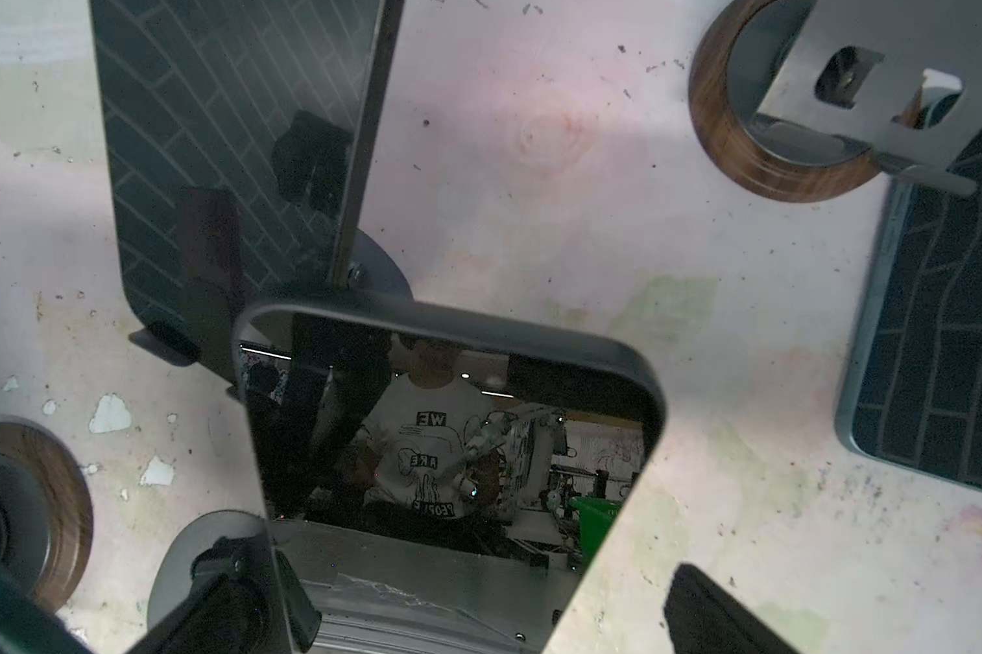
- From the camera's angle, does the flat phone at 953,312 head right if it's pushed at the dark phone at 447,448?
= no
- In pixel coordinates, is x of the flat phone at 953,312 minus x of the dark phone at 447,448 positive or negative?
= positive
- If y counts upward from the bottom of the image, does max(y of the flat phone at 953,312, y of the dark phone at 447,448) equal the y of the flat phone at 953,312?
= yes
